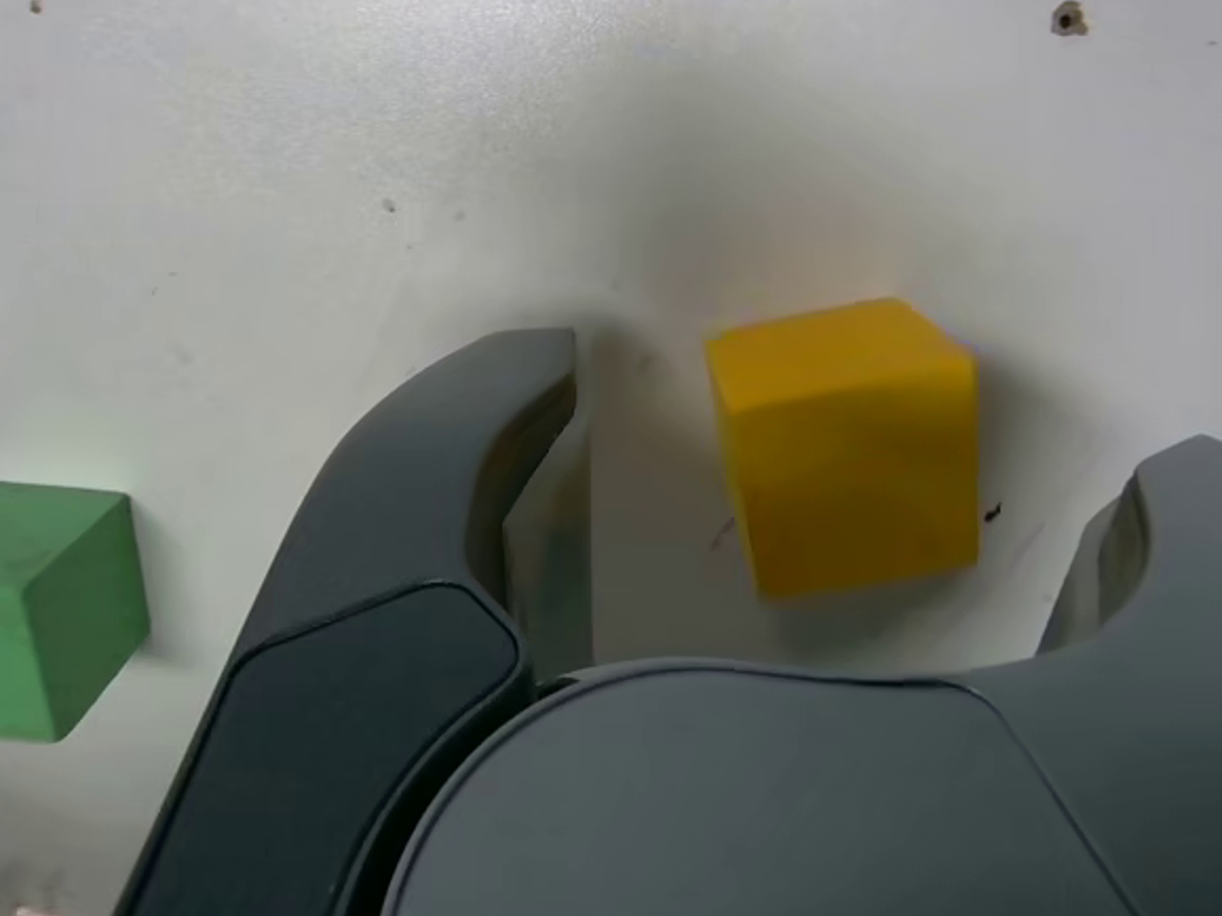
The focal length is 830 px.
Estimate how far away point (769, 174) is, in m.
0.15
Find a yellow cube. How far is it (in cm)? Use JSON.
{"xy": [849, 448], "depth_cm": 13.1}
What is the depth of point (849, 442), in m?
0.13
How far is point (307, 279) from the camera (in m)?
0.16
